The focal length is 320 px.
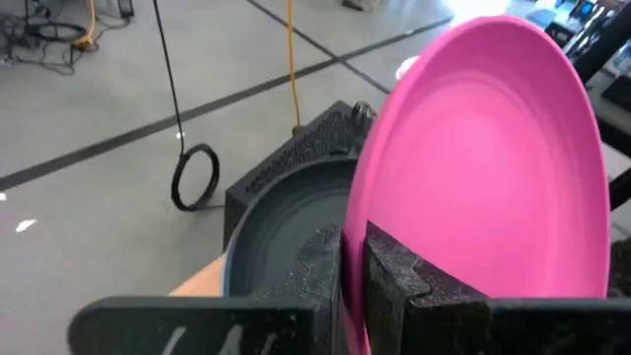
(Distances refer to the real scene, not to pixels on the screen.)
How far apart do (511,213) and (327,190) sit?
10.3 centimetres

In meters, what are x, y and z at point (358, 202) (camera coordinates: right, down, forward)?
(0.011, 0.006, 0.089)

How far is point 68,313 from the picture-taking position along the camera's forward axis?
930 millimetres

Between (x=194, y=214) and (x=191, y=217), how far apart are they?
1.7cm

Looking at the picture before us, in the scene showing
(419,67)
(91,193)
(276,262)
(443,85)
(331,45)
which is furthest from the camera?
(331,45)

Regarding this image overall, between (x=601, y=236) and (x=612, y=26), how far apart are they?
2.223 feet

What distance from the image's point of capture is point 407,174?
0.13m

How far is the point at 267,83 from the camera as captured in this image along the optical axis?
6.298ft

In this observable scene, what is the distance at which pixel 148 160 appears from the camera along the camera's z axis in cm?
134.8

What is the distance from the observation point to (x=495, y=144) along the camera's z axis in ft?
0.53

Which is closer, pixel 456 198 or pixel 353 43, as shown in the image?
pixel 456 198

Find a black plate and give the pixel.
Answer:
(281, 222)

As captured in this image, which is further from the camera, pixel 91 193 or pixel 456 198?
pixel 91 193

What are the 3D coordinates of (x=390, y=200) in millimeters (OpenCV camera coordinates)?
(28, 8, 123)

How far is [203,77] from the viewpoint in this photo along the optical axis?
1.82 metres

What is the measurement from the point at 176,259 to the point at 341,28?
2.30m

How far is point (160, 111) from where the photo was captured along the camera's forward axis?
155.4 centimetres

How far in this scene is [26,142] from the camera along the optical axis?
1275 mm
